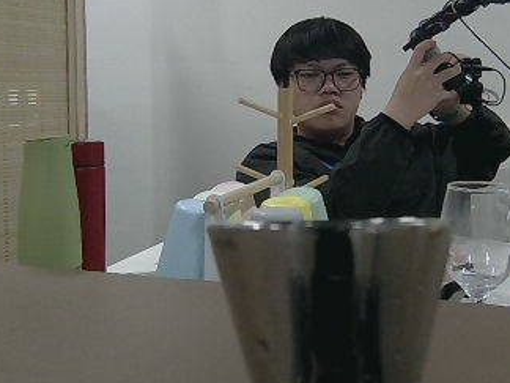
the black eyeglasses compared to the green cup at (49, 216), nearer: the green cup
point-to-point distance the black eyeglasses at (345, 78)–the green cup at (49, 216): 80.9 centimeters
